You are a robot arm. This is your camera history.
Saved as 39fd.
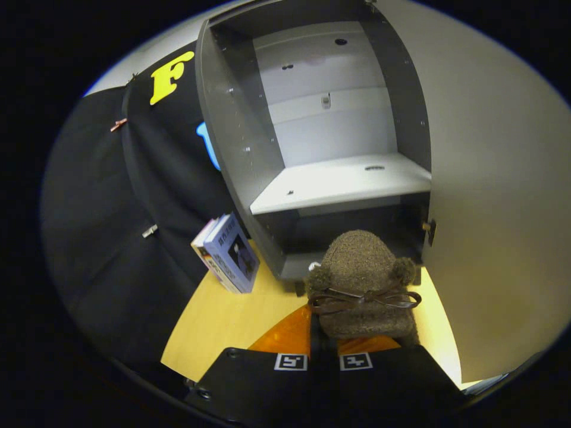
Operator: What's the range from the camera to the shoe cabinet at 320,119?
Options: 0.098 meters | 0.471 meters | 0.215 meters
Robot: 0.471 meters
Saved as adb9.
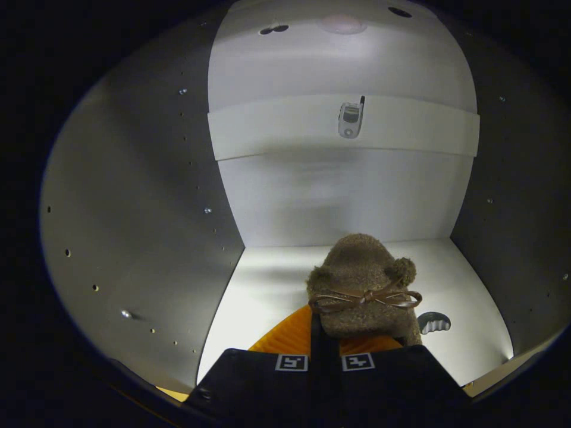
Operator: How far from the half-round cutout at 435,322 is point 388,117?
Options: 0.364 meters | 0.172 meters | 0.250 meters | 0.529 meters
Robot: 0.250 meters
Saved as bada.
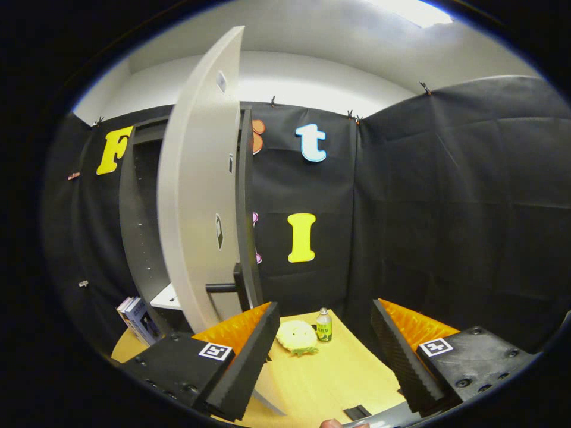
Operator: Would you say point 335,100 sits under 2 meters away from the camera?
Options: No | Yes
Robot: Yes
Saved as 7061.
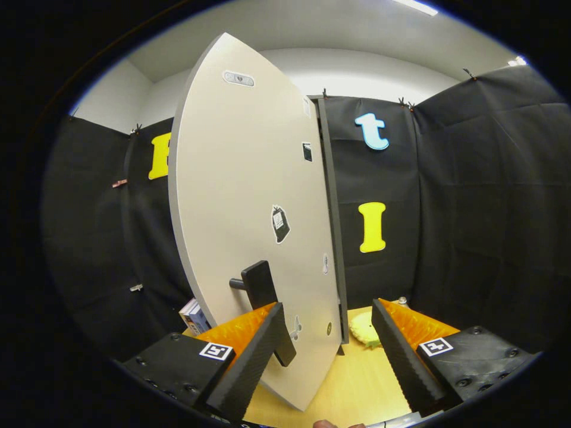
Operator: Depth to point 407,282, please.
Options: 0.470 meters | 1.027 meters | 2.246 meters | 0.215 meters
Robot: 1.027 meters
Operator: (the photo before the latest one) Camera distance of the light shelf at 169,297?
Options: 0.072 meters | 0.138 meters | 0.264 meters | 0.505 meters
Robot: 0.505 meters
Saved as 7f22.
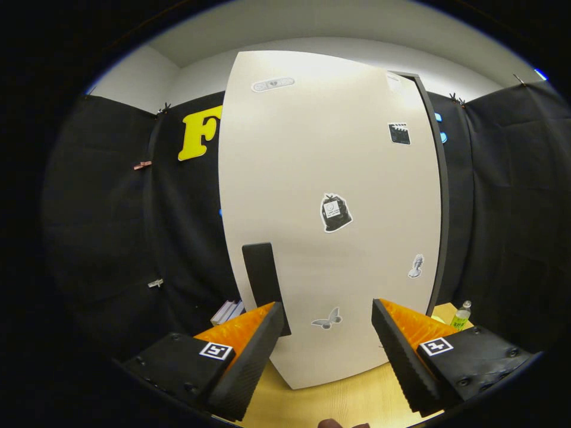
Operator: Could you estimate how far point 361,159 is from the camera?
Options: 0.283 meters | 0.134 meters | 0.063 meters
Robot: 0.283 meters
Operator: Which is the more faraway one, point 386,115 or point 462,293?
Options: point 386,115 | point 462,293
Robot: point 462,293
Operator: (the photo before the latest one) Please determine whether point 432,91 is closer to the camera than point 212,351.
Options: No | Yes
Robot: No
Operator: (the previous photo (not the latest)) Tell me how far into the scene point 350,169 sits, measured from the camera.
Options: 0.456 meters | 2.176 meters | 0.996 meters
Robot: 0.996 meters
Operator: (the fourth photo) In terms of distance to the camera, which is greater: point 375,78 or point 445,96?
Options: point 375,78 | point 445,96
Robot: point 375,78
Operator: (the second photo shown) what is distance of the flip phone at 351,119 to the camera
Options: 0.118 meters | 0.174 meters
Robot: 0.174 meters
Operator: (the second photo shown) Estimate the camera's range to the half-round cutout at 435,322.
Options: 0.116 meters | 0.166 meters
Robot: 0.116 meters
